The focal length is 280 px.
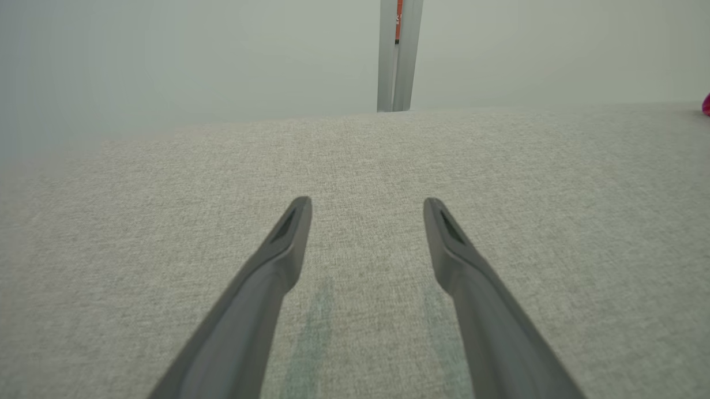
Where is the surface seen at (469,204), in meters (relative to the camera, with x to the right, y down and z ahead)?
(0.070, 0.003, 0.172)

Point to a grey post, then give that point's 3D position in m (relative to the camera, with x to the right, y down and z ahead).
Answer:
(404, 50), at (0.100, -0.301, 0.553)

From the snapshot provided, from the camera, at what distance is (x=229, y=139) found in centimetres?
25.9

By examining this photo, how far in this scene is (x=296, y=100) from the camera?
1.914 feet

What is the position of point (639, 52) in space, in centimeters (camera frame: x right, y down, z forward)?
(69.2, -35.6, 63.0)

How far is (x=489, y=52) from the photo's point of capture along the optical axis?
0.58m

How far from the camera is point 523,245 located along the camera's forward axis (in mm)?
147

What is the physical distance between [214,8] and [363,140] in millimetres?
426

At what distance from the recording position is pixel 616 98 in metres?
0.71

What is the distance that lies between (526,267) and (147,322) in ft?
0.57

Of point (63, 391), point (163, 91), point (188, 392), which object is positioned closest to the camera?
point (188, 392)

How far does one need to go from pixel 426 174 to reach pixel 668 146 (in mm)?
232

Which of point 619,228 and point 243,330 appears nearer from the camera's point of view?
point 243,330

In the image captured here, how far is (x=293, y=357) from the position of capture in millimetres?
109

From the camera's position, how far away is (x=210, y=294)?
130 millimetres

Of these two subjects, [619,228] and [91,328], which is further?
[619,228]

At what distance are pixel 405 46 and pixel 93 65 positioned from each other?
578 mm

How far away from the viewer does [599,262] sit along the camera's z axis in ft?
0.45
